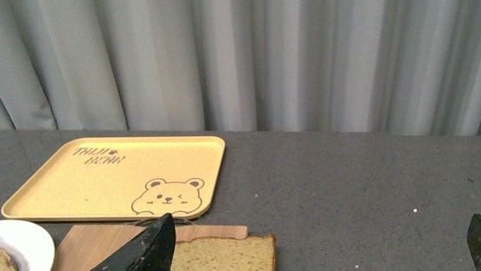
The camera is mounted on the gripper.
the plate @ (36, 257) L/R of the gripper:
Left
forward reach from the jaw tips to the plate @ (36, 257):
8.3 inches
